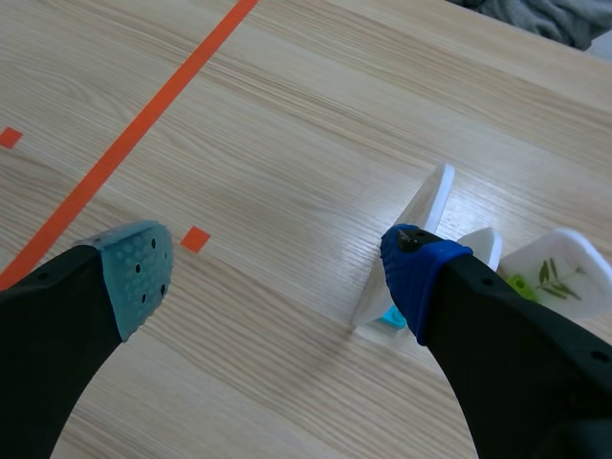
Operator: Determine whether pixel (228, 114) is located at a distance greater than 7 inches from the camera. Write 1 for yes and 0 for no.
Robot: 1
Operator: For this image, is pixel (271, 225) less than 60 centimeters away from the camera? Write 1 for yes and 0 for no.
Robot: 1
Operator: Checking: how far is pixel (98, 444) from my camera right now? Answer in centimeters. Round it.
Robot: 27
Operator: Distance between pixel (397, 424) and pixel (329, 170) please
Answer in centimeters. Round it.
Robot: 22
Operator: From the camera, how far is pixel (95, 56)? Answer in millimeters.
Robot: 401
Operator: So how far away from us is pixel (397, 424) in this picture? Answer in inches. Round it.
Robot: 11
